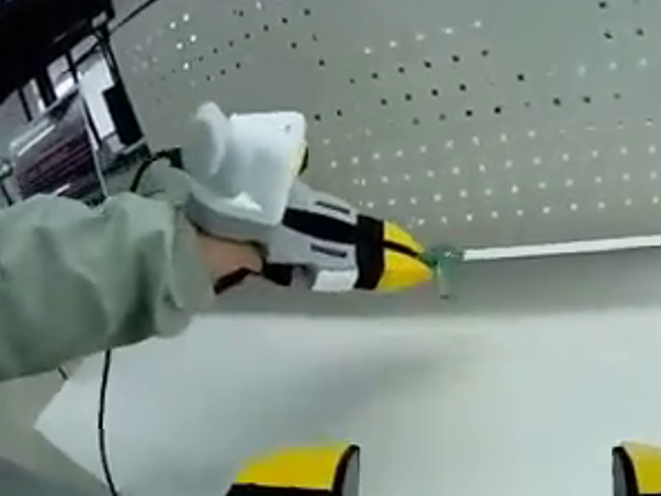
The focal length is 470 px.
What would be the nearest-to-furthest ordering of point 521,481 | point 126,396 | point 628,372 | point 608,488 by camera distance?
point 608,488 → point 521,481 → point 628,372 → point 126,396

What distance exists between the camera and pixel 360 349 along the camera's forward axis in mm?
421

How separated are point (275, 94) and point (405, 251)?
0.232 m

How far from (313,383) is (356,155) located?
0.221m

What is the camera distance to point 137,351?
593 millimetres

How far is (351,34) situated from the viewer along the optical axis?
1.295 ft

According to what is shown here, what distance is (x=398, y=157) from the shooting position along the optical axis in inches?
17.49

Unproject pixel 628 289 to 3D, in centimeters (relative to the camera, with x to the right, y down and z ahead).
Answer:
(24.5, 3.8, 33.7)

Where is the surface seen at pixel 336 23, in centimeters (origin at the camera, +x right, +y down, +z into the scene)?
(-0.5, -20.0, 39.5)

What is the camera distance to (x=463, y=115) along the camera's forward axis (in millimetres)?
388

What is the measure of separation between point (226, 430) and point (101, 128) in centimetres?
560.7

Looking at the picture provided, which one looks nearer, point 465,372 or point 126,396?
point 465,372

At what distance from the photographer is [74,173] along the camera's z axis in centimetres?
82.5

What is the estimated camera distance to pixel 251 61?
46.2cm

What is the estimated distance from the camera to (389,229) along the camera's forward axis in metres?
0.360

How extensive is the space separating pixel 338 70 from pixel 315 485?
39.5 cm

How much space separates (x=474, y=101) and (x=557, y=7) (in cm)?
10.8

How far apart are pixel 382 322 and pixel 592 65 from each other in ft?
0.966

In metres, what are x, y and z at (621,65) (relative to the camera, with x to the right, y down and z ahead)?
(0.219, -0.145, 0.297)

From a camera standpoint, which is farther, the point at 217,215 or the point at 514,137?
the point at 514,137

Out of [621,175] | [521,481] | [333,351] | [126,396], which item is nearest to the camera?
[521,481]

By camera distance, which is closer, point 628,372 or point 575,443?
point 575,443

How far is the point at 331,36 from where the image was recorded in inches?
15.94
